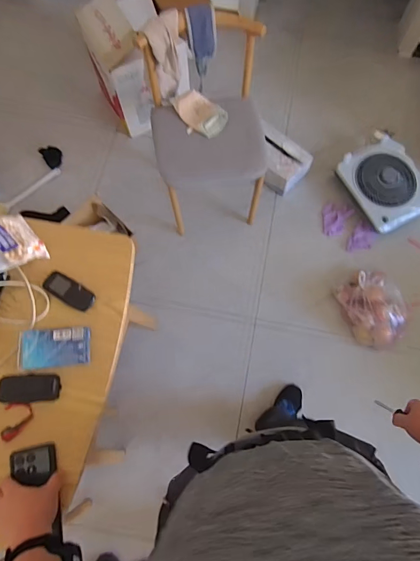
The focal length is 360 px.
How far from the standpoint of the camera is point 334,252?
5.063 ft

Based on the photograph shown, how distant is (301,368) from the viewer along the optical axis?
141.7 centimetres

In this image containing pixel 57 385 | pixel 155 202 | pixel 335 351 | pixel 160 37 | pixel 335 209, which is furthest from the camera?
pixel 155 202

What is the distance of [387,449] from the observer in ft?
4.076

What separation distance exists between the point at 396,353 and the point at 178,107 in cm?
118.2

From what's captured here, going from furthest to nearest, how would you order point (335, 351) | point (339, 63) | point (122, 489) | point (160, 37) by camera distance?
point (339, 63), point (335, 351), point (122, 489), point (160, 37)

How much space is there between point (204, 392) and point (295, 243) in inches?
28.63

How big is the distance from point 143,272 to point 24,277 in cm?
72.7

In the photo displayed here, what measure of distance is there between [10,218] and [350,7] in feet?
7.577

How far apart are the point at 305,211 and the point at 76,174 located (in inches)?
40.64

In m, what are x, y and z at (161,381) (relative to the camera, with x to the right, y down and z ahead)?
(-0.182, 0.389, 1.402)

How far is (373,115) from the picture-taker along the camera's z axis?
6.026ft

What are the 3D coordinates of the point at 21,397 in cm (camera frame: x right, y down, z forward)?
(-34.3, 21.6, 68.4)

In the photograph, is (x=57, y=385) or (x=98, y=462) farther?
(x=98, y=462)

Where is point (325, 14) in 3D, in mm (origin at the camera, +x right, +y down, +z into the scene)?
(670, -1522, 2085)

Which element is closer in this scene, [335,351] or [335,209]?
[335,351]

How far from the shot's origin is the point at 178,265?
4.917 ft

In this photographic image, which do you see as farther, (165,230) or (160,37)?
(165,230)

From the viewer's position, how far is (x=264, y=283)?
4.931 ft

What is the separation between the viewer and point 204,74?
1.258 m

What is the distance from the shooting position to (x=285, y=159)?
1529 millimetres

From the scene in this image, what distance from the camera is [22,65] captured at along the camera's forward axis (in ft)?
6.416

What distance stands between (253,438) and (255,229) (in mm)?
1180
